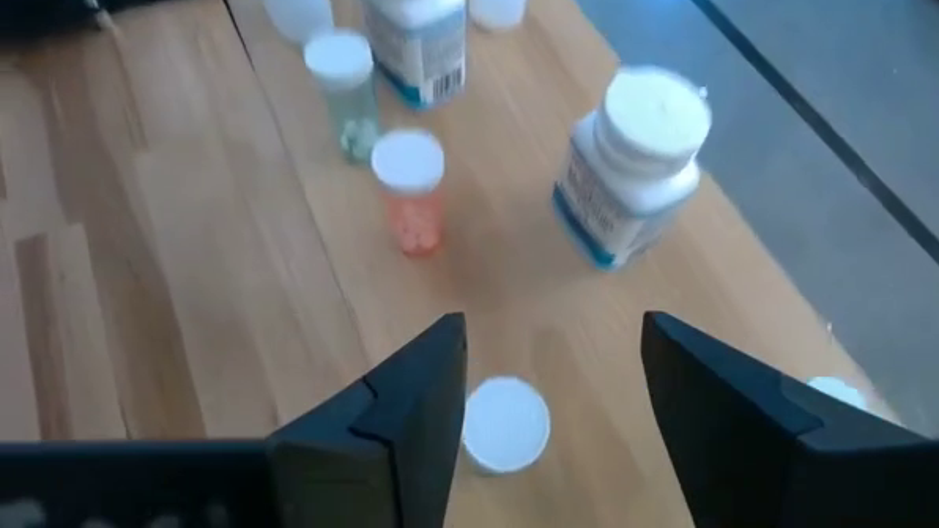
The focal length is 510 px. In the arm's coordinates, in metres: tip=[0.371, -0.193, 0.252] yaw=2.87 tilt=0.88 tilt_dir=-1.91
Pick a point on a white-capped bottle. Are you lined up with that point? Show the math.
White-capped bottle: pixel (504, 424)
Spot straight below the gripper: (533, 390)
Error right in the image: about -0.009 m
Error up in the image: about -0.010 m
Image right, in the arm's axes = (cos(yaw), sin(yaw)) = (cos(2.87), sin(2.87)) = (-0.963, 0.268)
Image up, in the arm's axes = (-sin(yaw), cos(yaw)) = (-0.268, -0.963)
Move = error right * image right + error up * image up = -0.009 * (-0.963, 0.268) + (-0.010) * (-0.268, -0.963) = (0.011, 0.007) m
New position = tip + move = (0.371, -0.193) + (0.011, 0.007) = (0.382, -0.186) m
Length of the move = sqrt(0.011^2 + 0.007^2) = 0.013 m
Lined up (within 0.02 m)? 0.013 < 0.02, so yes
